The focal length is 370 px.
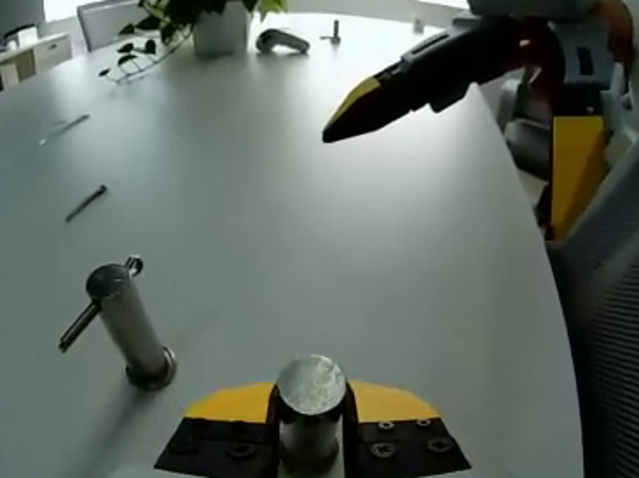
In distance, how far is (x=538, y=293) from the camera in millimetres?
216

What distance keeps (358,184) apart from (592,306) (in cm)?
21.3

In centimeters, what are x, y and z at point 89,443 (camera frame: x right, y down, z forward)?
(-10.4, 9.6, 12.6)

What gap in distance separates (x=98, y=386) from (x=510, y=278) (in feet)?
0.837

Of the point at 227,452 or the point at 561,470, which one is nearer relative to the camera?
the point at 227,452

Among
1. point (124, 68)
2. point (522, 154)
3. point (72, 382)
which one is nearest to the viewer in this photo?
point (72, 382)

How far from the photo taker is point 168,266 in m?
0.221

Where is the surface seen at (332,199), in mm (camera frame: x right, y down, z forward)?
(10, -31, 289)

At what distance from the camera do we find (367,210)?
0.917 ft

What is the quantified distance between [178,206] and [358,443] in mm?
241

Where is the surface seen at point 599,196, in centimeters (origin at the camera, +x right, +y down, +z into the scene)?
(20.8, -2.9, 21.5)

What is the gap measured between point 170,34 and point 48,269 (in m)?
0.591

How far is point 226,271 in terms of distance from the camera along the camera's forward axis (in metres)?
0.222

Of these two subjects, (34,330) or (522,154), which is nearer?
(34,330)

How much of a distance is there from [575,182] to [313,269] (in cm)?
16.0

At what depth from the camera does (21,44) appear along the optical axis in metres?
2.126

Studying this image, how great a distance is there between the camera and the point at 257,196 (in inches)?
11.33

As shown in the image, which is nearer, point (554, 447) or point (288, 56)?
point (554, 447)

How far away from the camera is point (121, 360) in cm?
16.4

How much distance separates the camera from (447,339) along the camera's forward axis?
18.9cm

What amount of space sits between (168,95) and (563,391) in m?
0.583

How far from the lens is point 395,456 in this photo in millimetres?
70

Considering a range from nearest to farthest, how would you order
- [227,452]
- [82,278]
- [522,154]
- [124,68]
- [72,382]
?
[227,452] → [72,382] → [82,278] → [124,68] → [522,154]
